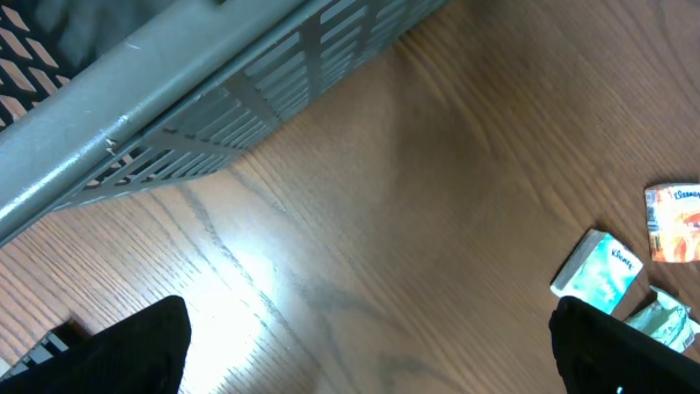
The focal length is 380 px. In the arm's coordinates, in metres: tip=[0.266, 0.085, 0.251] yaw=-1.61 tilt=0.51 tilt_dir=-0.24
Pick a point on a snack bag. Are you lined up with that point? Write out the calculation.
Snack bag: at (679, 202)
Going straight down, the gripper lands at: (334, 234)
Gap right in the picture: about 0.326 m
Gap up in the picture: about 0.033 m
Picture right, in the arm's axes = (cos(yaw), sin(yaw)) = (cos(-1.61), sin(-1.61)) = (-0.039, -0.999)
Picture up, in the arm's axes = (-sin(yaw), cos(yaw)) = (0.999, -0.039)
Move = gap right * picture right + gap up * picture up = 0.326 * (-0.039, -0.999) + 0.033 * (0.999, -0.039) = (0.020, -0.327) m
Goal = tip + move = (0.266, 0.085) + (0.020, -0.327) = (0.286, -0.242) m
Length of the move = sqrt(0.020^2 + (-0.327)^2) = 0.328 m
Lined up (within 0.02 m)? 0.328 >= 0.02, so no
